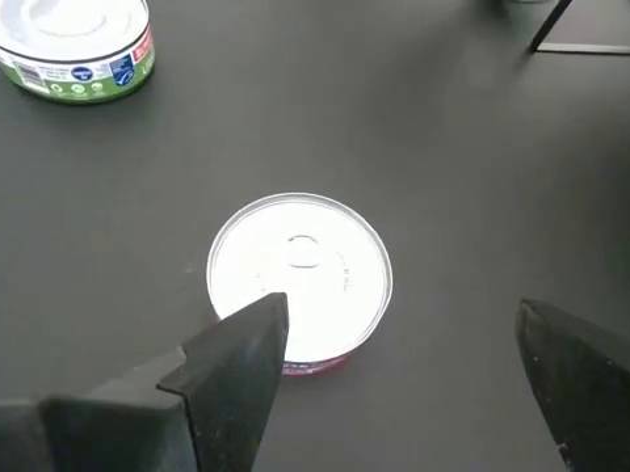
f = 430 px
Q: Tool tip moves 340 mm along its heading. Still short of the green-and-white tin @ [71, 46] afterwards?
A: no
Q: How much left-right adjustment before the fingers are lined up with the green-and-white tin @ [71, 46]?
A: 17.1 cm to the left
